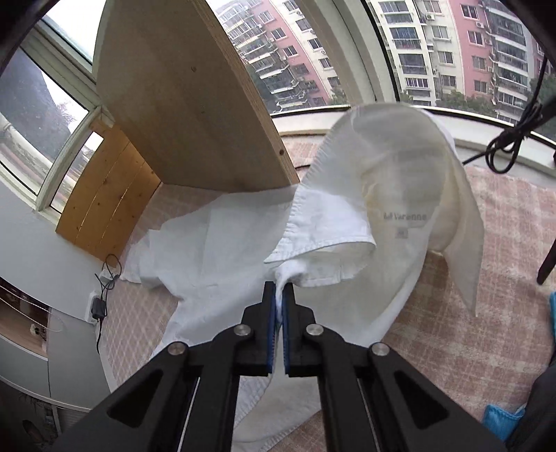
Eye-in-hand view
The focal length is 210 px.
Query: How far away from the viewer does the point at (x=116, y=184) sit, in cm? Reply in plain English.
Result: In camera coordinates, the point at (x=116, y=184) has a depth of 54.8cm.
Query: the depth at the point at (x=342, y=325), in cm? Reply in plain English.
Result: Measured from the camera, the point at (x=342, y=325) is 16.2cm away.
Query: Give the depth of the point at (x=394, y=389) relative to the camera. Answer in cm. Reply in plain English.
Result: The point at (x=394, y=389) has a depth from the camera of 4.2cm.
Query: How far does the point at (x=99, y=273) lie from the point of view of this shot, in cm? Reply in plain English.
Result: The distance between the lens and the point at (x=99, y=273) is 52.7cm.
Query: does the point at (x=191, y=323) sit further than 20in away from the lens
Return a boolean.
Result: False
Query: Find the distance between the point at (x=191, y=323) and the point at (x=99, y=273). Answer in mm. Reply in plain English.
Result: The distance from the point at (x=191, y=323) to the point at (x=99, y=273) is 577mm.
